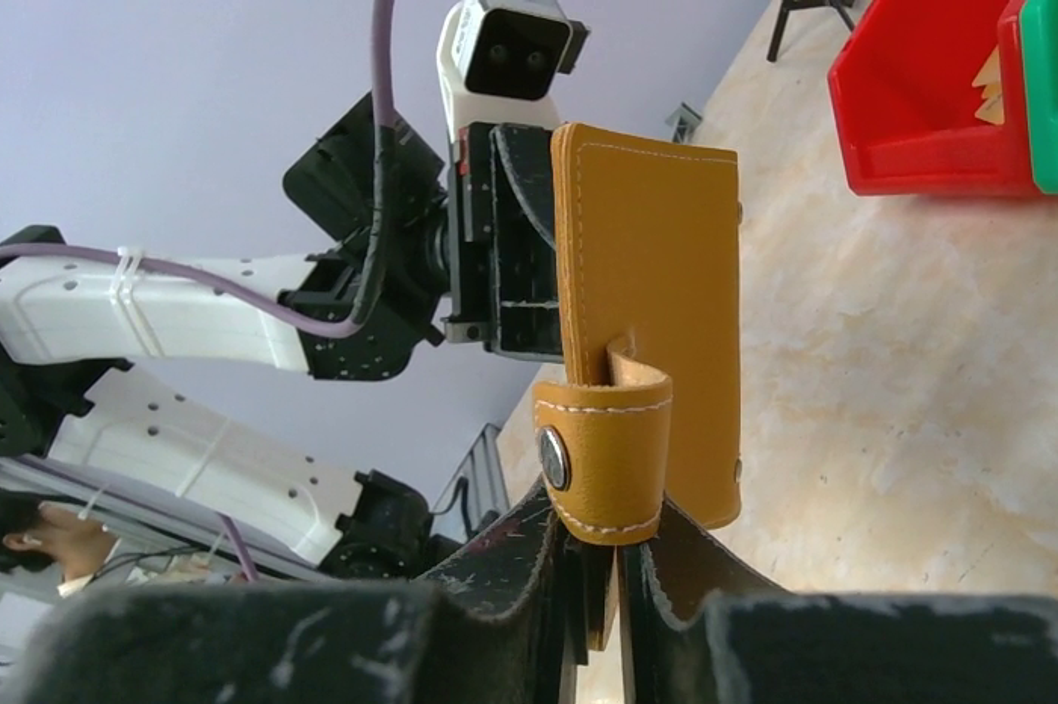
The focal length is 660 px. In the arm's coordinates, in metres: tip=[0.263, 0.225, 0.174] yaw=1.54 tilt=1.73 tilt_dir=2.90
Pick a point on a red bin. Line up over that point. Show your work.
Red bin: at (919, 147)
Going straight down, the gripper lands at: (1005, 689)
Offset right in the picture ≈ 0.101 m, after correcting for the viewing angle (in raw pixels, the point is left of the landing spot)
Offset up in the picture ≈ 0.202 m
Picture right, in the arm's axes = (cos(yaw), sin(yaw)) = (cos(1.54), sin(1.54)) = (0.031, 1.000)
Picture up, in the arm's axes = (-sin(yaw), cos(yaw)) = (-1.000, 0.031)
Move = offset right × picture right + offset up × picture up = 0.101 × (0.031, 1.000) + 0.202 × (-1.000, 0.031) = (-0.199, 0.107) m
Target = tip + move = (0.263, 0.225) + (-0.199, 0.107) = (0.064, 0.332) m
Length of the move = √((-0.199)² + 0.107²) = 0.226 m
Already lined up (within 0.02 m)? 0.226 ≥ 0.02, so no
